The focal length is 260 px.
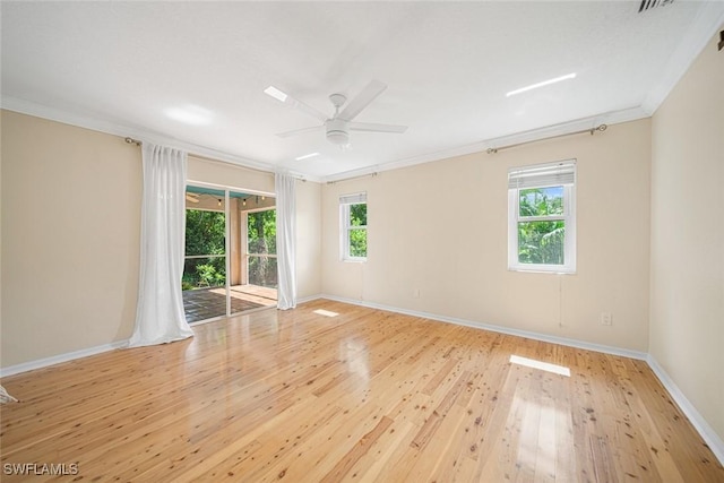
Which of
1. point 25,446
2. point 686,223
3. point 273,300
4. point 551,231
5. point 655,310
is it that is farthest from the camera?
point 273,300

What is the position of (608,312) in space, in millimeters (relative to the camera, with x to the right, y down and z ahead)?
(2700, 782, 2852)

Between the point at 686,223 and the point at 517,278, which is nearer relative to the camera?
the point at 686,223

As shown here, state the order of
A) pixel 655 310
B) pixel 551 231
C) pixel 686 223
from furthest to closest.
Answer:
pixel 551 231
pixel 655 310
pixel 686 223

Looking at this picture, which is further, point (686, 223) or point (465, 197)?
point (465, 197)

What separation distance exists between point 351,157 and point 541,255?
3064 millimetres

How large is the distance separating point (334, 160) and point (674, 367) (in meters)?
4.44

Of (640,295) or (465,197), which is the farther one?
(465,197)

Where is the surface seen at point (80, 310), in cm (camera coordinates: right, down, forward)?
(-306, 75, 283)

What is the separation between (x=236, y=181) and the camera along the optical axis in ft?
14.0

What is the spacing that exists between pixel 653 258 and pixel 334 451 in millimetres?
3402

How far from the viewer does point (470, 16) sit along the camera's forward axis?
1.57 metres

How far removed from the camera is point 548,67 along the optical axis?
203 cm

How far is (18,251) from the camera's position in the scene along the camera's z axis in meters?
2.50

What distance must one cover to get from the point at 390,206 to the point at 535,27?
10.1ft

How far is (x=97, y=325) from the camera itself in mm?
2924

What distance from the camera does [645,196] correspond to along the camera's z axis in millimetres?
2658

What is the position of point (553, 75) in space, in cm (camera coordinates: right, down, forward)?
(157, -136, 213)

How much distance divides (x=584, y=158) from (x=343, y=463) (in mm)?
3745

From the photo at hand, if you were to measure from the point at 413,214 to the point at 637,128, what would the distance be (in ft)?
8.77

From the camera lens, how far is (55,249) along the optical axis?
2689 mm

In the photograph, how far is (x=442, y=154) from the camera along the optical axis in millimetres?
3949

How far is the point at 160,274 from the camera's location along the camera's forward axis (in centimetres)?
327
